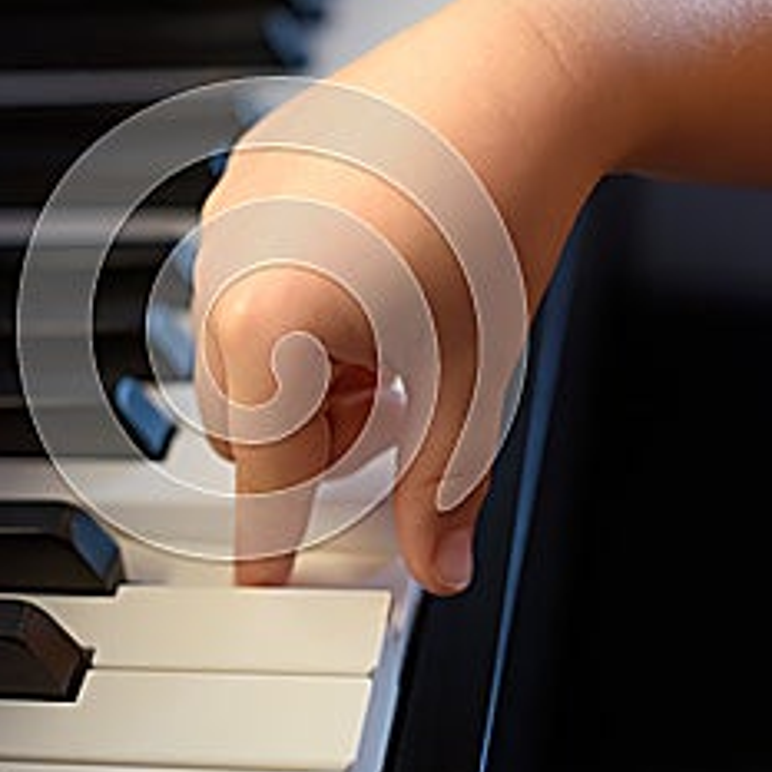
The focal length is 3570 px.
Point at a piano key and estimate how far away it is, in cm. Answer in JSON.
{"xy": [230, 631], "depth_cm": 59.1}
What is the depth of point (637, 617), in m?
0.674
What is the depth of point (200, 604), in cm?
59.7
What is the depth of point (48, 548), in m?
0.605
